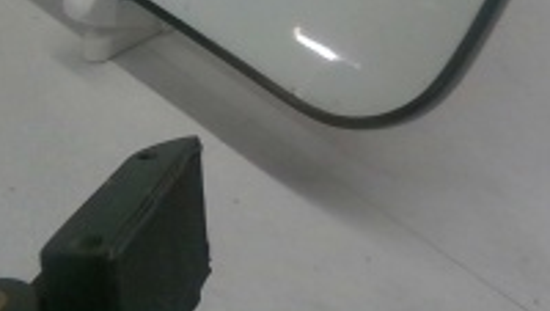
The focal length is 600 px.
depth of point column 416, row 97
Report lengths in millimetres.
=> Maybe 148 millimetres.
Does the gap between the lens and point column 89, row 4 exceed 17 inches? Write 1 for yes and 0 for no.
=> 0
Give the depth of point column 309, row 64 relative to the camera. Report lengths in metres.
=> It's about 0.161 metres away.
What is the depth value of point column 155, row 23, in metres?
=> I'd say 0.215 metres.
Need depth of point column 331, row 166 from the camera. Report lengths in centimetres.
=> Roughly 18.5 centimetres.
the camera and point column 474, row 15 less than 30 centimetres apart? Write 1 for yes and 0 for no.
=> 1
